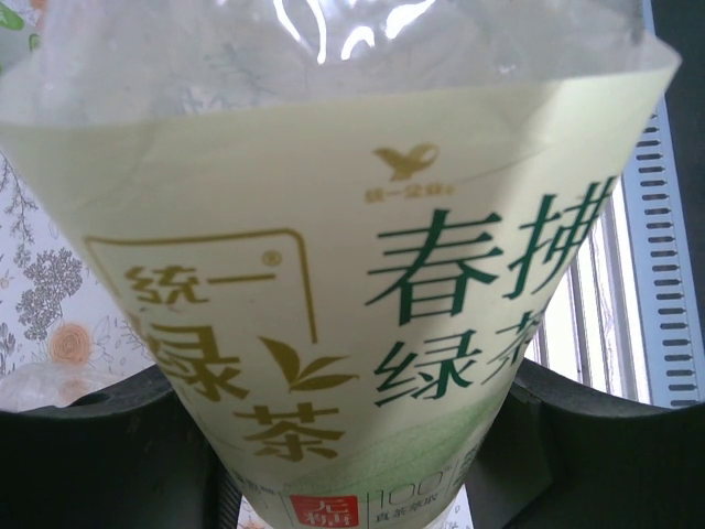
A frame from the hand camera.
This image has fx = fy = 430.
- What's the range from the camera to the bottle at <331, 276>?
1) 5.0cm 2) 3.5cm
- 1)
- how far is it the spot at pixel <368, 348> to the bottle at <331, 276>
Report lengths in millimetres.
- 13mm
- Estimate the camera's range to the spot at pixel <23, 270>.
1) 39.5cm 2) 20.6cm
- 1)
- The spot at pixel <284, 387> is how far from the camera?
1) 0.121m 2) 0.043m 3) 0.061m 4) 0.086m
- 3)
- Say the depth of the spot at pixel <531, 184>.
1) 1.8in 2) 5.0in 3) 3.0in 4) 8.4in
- 1)
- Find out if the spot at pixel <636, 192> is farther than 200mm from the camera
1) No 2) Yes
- 2)
